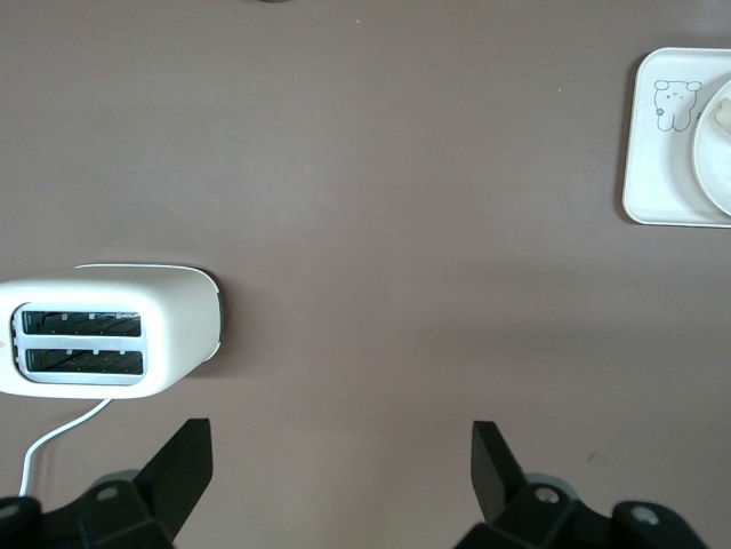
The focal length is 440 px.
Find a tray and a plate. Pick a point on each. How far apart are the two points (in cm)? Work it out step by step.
Tray: pixel (679, 79), depth ≈ 56.3 cm
Plate: pixel (712, 142), depth ≈ 57.2 cm
Offset in the image plane ≈ 9.2 cm
Depth offset = 57.2 − 56.3 = 0.9 cm
Total distance = √(offset in the image plane² + depth offset²) = √(9.2² + 0.9²) = 9.2 cm
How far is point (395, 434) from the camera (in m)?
0.639
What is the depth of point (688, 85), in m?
0.563
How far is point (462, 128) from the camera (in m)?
0.580
